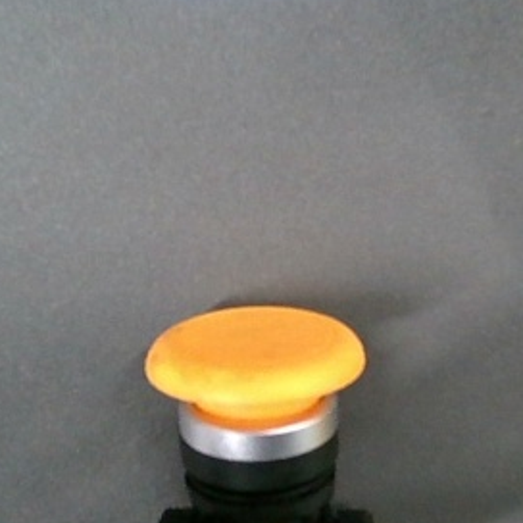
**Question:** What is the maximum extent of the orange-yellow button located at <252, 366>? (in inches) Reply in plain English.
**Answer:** In real life, the orange-yellow button located at <252, 366> is about 1.5 inches long.

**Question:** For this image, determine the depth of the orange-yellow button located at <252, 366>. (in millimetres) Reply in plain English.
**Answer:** The camera is separated from the orange-yellow button located at <252, 366> by 125 millimetres.

